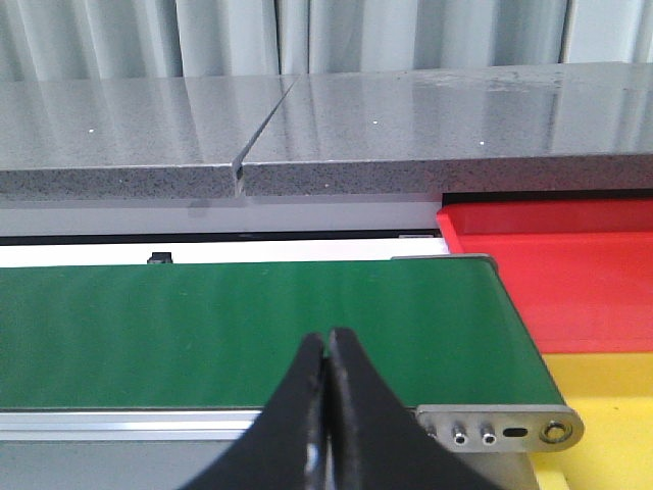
Prompt: In the image from the wrist camera, what shift lines the gripper up on the yellow tray seen at [608, 387]? (in cm) Number only. Use signs: + is right and down.
Response: [+18.6, +14.4]

Prompt: Looking at the gripper, is the green conveyor belt seen at [161, 336] off to its left or its right?
Response: left

Prompt: Quick one: depth of the yellow tray seen at [608, 387]? (in cm) Number only.
Response: 33.8

Prompt: What advance is still needed to bring the fingertips level with the green conveyor belt seen at [161, 336]? (in cm) Number only.
Response: 17.3

